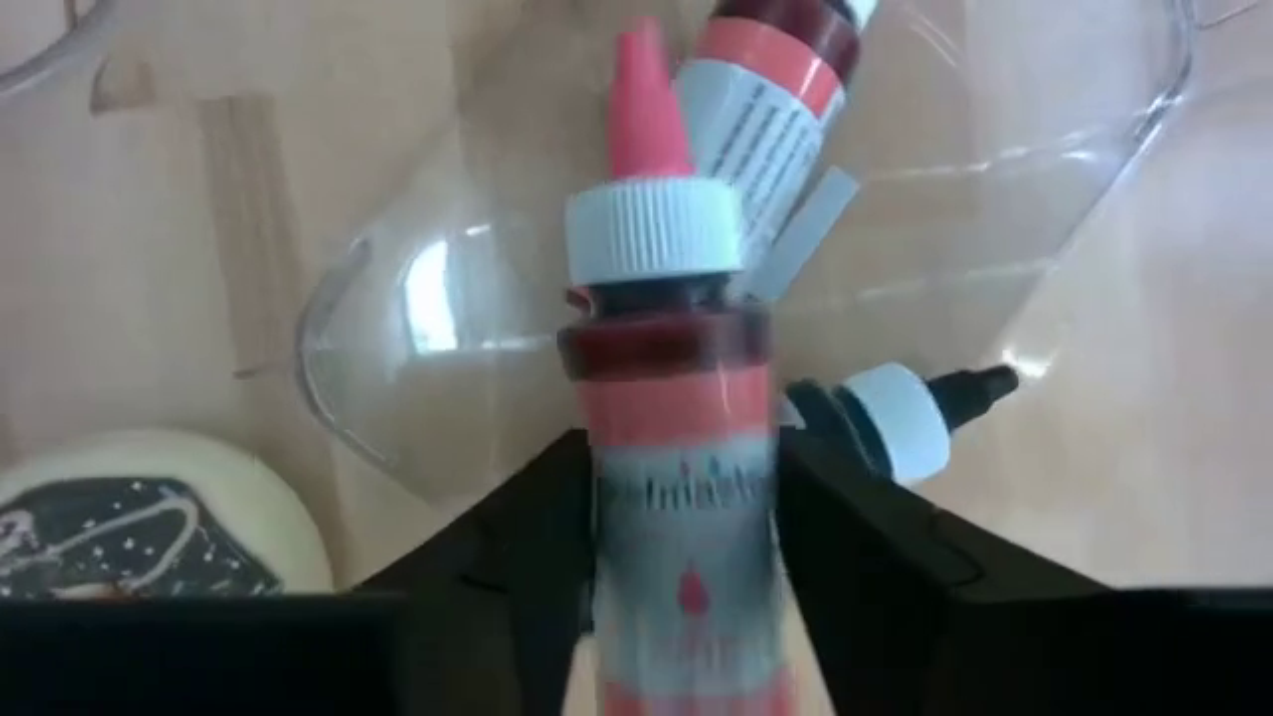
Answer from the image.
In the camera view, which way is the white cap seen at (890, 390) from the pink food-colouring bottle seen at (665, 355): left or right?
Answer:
Right.
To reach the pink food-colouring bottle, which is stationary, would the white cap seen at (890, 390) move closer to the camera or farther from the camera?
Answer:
Closer.
